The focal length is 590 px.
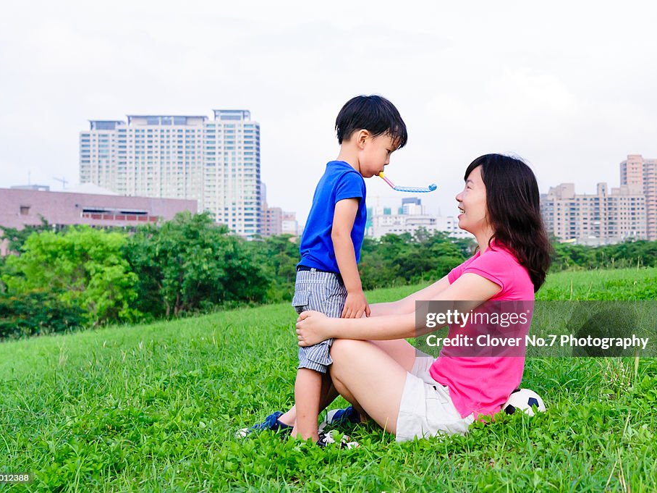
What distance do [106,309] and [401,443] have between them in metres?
16.2

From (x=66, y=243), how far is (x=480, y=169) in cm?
1719

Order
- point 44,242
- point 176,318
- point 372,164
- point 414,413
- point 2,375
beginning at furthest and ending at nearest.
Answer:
point 44,242, point 176,318, point 2,375, point 372,164, point 414,413

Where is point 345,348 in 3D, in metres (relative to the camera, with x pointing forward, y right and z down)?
(2.07, 0.06, 0.36)

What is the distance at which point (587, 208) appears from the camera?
113 feet

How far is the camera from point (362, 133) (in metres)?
2.44

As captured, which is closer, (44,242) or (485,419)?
(485,419)

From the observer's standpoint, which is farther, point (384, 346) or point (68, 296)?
point (68, 296)

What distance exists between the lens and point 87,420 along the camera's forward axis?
273cm

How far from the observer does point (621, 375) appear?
8.31 ft

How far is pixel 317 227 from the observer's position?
2.35m

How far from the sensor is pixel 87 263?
1704 centimetres

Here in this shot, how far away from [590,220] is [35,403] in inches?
1383

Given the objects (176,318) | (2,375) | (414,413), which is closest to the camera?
(414,413)

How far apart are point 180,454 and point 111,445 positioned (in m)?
0.31

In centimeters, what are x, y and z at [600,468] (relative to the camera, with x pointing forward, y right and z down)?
(176, 82, 67)

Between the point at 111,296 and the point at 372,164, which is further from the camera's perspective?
the point at 111,296

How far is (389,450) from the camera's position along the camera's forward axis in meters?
2.00

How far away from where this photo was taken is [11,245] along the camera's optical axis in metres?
30.7

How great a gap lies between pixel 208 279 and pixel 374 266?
224 inches

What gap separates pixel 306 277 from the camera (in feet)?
7.65

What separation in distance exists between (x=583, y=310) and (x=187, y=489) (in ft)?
10.0

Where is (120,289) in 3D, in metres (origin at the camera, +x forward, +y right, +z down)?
(16.79, -5.87, 1.21)
